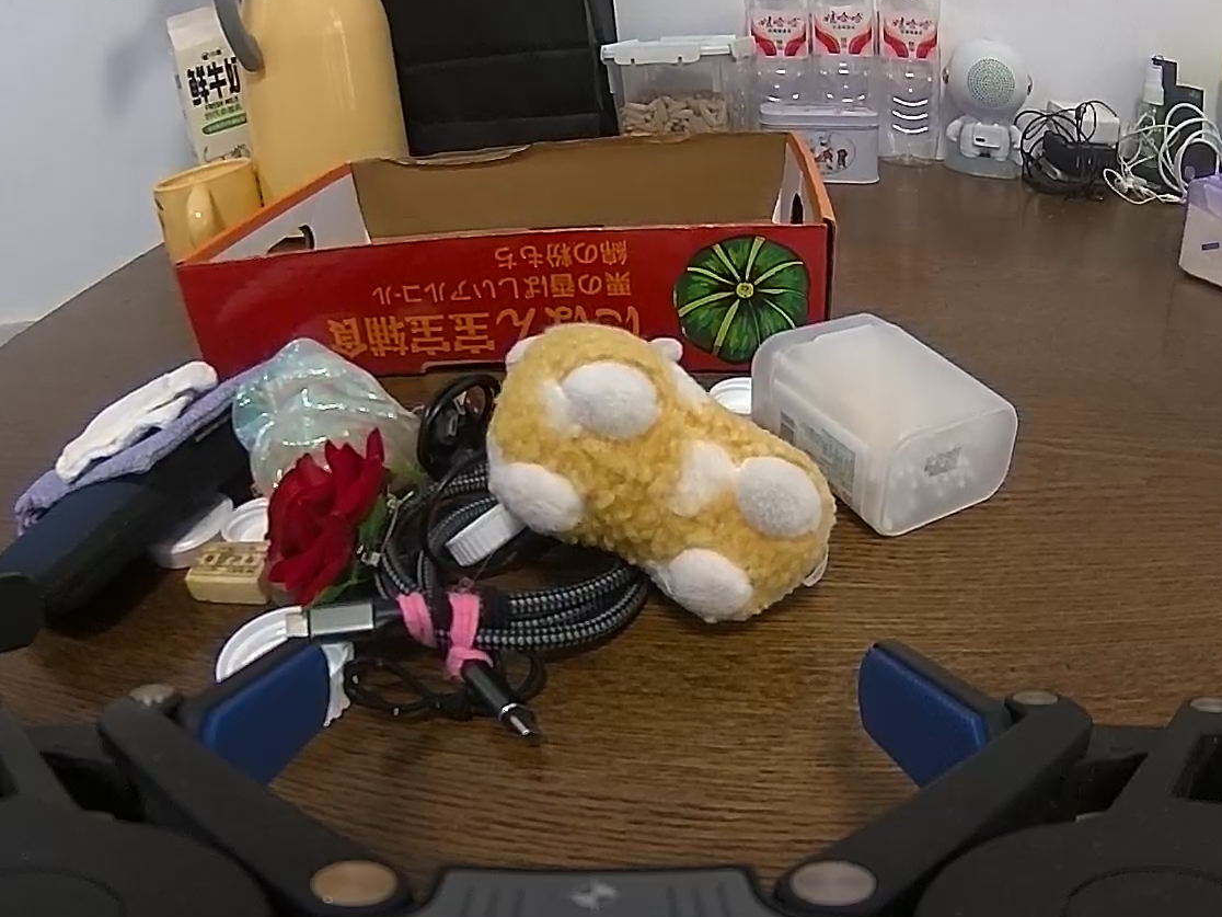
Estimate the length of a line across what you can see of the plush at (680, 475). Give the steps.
Real span ≈ 9.9 cm
Edge pixels: (505, 382), (826, 552)
Apparent span = √((826 − 505)² + (552 − 382)²) = 363 px
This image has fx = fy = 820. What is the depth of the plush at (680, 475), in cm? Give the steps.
Depth = focal length × real span / apparent span = 820 × 9.9 / 363 = 22.4 cm
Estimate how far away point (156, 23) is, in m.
0.821
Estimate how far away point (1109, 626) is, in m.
0.210
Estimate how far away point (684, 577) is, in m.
0.216
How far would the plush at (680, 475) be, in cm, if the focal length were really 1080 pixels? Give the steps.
Depth = focal length × real span / apparent span = 1080 × 9.9 / 363 = 29.5 cm
